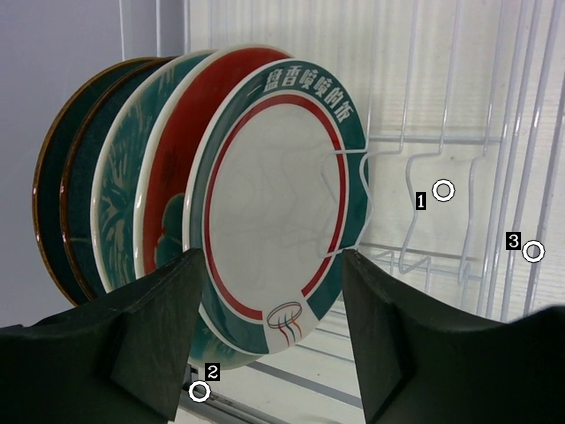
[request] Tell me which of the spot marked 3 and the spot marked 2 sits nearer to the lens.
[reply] the spot marked 3
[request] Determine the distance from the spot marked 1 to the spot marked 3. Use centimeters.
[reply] 8.3cm
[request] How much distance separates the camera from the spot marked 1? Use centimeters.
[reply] 29.5cm
